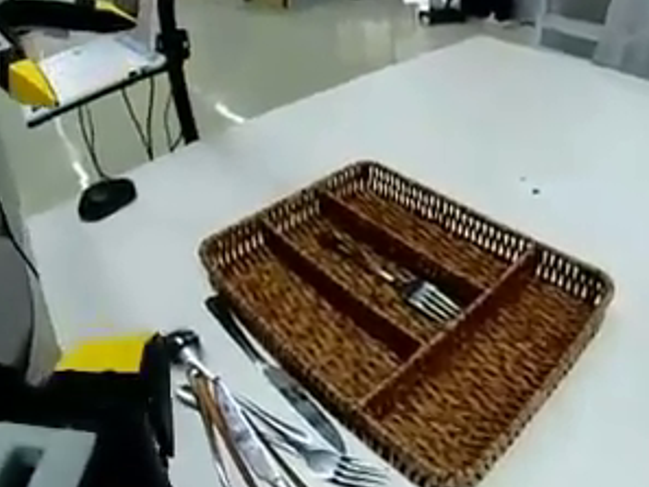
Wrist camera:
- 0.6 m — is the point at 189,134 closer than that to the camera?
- no
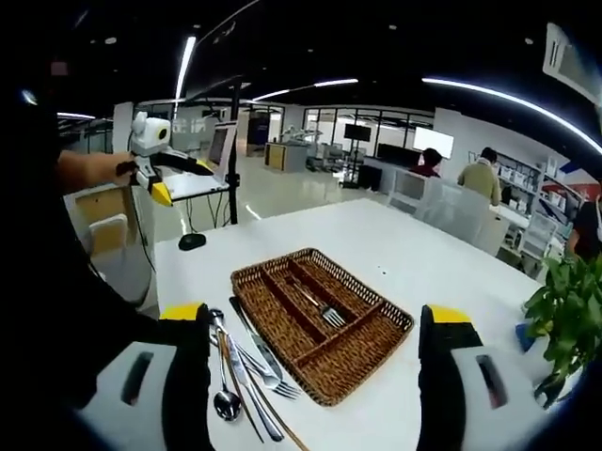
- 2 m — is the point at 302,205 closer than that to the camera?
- no
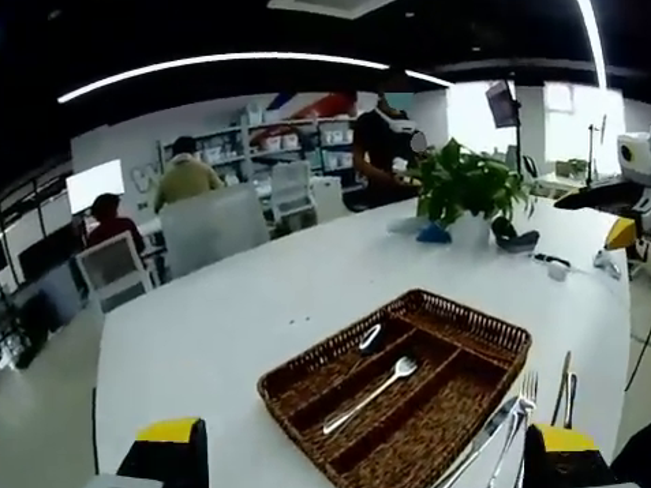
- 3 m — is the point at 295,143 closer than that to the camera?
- no
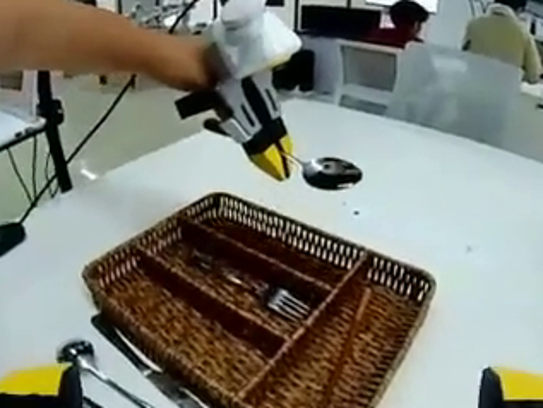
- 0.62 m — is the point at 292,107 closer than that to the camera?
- no
